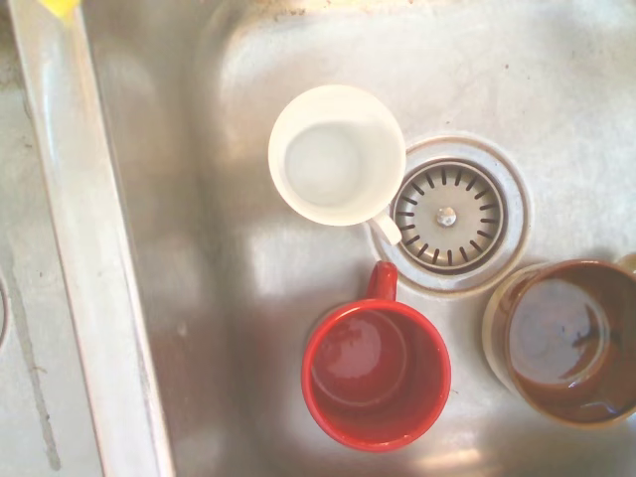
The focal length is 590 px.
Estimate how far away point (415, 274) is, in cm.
45.8
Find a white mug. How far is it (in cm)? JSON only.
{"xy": [336, 139], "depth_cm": 43.0}
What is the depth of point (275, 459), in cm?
44.5
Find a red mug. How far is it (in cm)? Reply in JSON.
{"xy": [376, 363], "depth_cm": 45.3}
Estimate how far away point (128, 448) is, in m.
0.254
